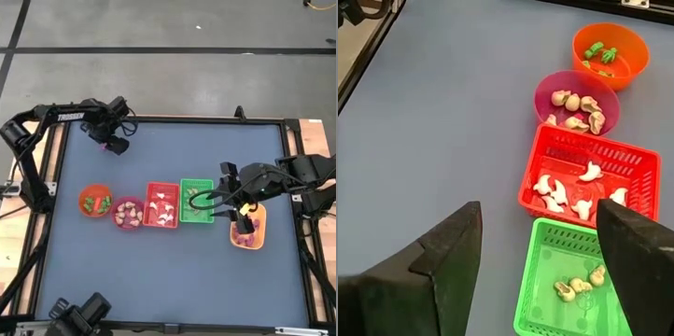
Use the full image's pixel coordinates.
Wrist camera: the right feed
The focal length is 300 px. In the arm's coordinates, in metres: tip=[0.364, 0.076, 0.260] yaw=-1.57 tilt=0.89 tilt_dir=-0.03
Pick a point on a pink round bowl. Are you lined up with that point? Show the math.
Pink round bowl: pixel (543, 97)
Going straight down, the gripper lands at: (511, 304)
Gap right in the image ~ 0.044 m
Gap up in the image ~ 0.273 m
Image right, in the arm's axes = (cos(yaw), sin(yaw)) = (cos(-1.57), sin(-1.57)) = (0.001, -1.000)
Image up, in the arm's axes = (-sin(yaw), cos(yaw)) = (1.000, 0.001)
Move = gap right * image right + gap up * image up = 0.044 * (0.001, -1.000) + 0.273 * (1.000, 0.001) = (0.273, -0.044) m
Target = tip + move = (0.364, 0.076) + (0.273, -0.044) = (0.637, 0.032) m
Distance to move = sqrt(0.273**2 + (-0.044)**2) = 0.277 m
Lined up (within 0.02 m)? 0.277 >= 0.02, so no
